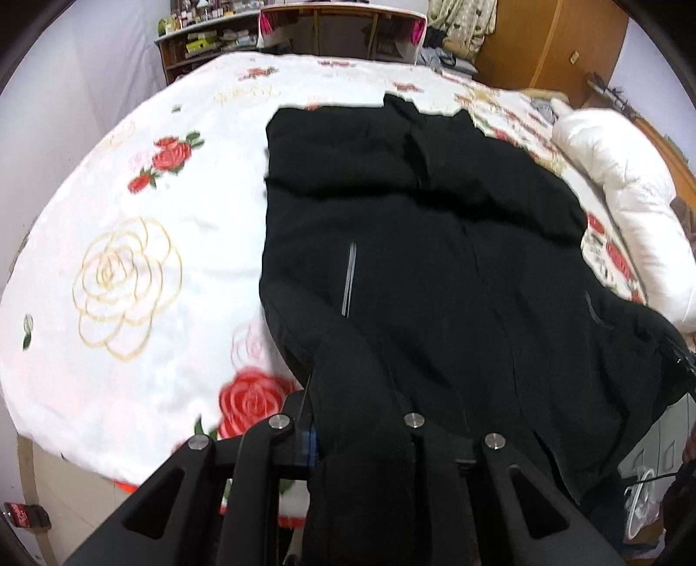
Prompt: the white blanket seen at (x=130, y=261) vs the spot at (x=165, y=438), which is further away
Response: white blanket seen at (x=130, y=261)

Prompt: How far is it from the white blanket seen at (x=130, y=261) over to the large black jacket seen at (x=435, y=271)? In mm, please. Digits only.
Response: 368

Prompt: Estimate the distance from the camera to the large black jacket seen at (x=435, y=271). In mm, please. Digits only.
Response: 258

